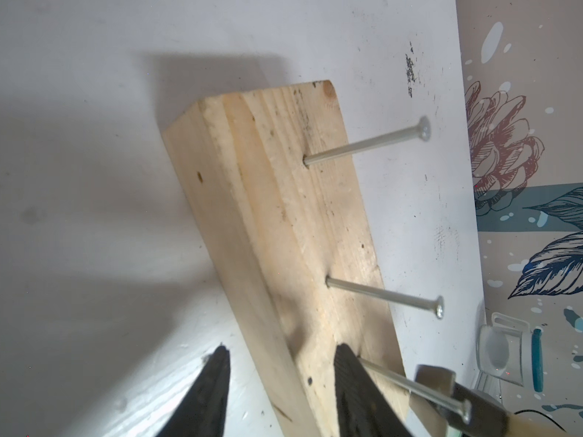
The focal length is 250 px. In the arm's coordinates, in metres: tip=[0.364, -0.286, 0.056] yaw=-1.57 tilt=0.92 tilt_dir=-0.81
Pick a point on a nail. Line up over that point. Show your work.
Nail: pixel (340, 283)
Going straight down, the gripper lands at: (267, 349)
Offset right in the image ≈ 0.030 m
Offset up in the image ≈ 0.023 m
Image right, in the arm's axes = (cos(yaw), sin(yaw)) = (cos(-1.57), sin(-1.57)) = (0.001, -1.000)
Image up, in the arm's axes = (-sin(yaw), cos(yaw)) = (1.000, 0.001)
Move = offset right × image right + offset up × image up = 0.030 × (0.001, -1.000) + 0.023 × (1.000, 0.001) = (0.023, -0.030) m
Target = tip + move = (0.364, -0.286) + (0.023, -0.030) = (0.387, -0.316) m
Length of the move = √(0.023² + (-0.030)²) = 0.038 m
Lined up to begin with (within 0.02 m)? 0.038 ≥ 0.02, so no
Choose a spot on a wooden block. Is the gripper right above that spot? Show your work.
Wooden block: pixel (281, 215)
Going straight down, the gripper lands at: (267, 349)
Offset right in the image ≈ -0.002 m
Offset up in the image ≈ 0.051 m
Image right, in the arm's axes = (cos(yaw), sin(yaw)) = (cos(-1.57), sin(-1.57)) = (0.001, -1.000)
Image up, in the arm's axes = (-sin(yaw), cos(yaw)) = (1.000, 0.001)
Move = offset right × image right + offset up × image up = -0.002 × (0.001, -1.000) + 0.051 × (1.000, 0.001) = (0.051, 0.002) m
Target = tip + move = (0.364, -0.286) + (0.051, 0.002) = (0.415, -0.284) m
Length of the move = √(0.051² + 0.002²) = 0.051 m
Lined up (within 0.02 m)? 0.051 ≥ 0.02, so no
